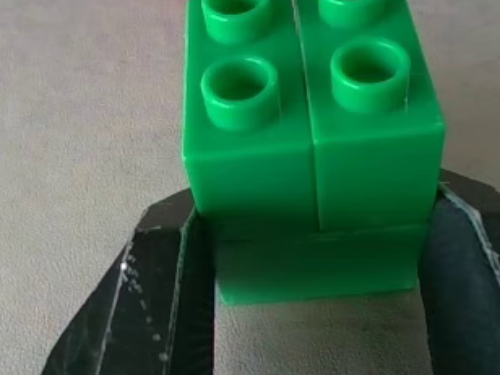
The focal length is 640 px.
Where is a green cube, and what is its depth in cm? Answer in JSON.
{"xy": [245, 107], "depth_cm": 7.9}
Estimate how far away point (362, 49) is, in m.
0.082
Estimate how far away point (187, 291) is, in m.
0.074
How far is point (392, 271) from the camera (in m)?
0.095
